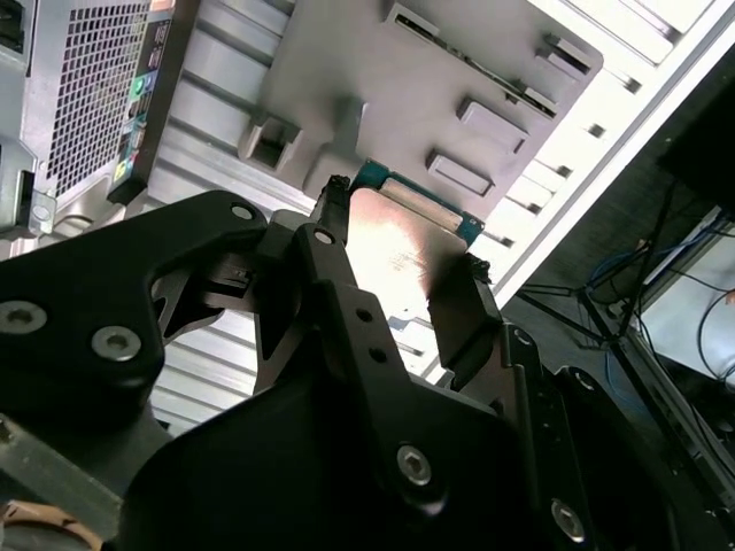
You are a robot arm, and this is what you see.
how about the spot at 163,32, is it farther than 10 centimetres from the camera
yep

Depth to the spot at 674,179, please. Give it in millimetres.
1232

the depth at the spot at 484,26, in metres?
0.324

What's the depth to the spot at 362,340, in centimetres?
7.9

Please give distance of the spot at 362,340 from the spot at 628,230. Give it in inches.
59.0

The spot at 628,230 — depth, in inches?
53.0

